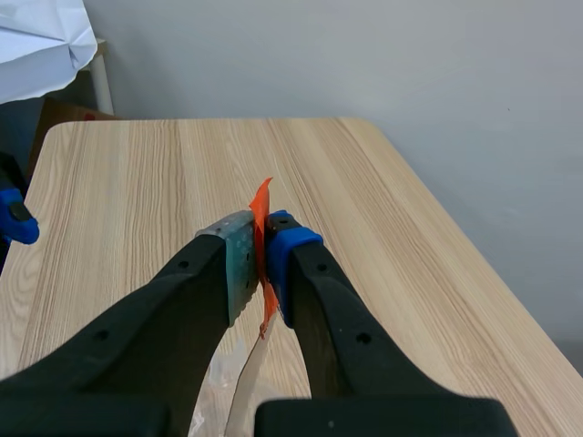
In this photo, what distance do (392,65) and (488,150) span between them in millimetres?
260

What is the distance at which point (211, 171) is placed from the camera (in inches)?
21.64

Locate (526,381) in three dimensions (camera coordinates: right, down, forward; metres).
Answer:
(0.246, 0.176, 0.376)

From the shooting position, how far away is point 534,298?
918 millimetres

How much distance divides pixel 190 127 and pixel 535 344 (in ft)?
1.959

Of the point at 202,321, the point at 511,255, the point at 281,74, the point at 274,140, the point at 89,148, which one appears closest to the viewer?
the point at 202,321

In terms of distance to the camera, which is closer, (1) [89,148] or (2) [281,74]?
(1) [89,148]

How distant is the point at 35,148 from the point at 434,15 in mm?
948

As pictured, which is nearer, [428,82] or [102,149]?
[102,149]

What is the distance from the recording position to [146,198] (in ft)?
1.605

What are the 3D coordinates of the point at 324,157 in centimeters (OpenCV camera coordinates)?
(4.8, -10.4, 62.6)

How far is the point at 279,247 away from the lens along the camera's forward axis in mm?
105

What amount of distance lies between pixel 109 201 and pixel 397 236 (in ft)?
1.307

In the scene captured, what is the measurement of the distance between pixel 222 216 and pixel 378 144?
35.4 centimetres

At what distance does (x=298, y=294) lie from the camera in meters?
0.094

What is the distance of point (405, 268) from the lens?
46.7cm

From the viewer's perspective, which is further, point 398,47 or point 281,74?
point 281,74

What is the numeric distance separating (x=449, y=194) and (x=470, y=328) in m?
0.443

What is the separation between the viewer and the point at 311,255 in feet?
0.313

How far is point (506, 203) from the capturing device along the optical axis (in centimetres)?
76.8

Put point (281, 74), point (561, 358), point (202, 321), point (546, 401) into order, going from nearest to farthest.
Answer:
point (202, 321) → point (546, 401) → point (561, 358) → point (281, 74)

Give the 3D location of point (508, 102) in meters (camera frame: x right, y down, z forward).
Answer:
(0.386, -0.209, 0.643)

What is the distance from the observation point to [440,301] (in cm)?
43.7
